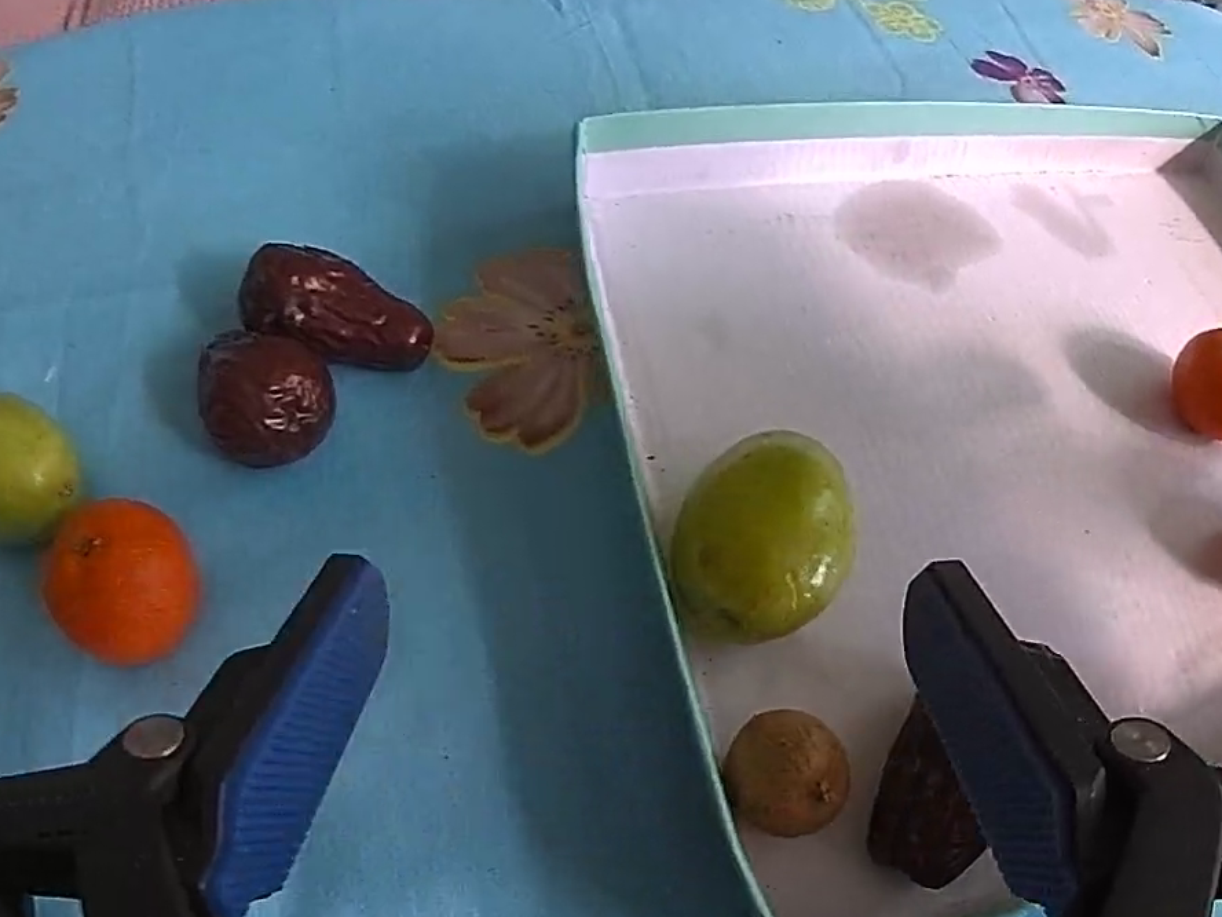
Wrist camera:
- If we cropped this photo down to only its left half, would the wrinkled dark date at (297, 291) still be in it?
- Yes.
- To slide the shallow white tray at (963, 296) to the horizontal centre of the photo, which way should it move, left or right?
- Left.
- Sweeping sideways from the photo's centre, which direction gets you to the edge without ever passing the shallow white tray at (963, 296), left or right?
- Left.
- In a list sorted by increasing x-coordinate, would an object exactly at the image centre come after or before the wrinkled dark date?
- After.
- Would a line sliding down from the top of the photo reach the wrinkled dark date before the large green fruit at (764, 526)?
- Yes.
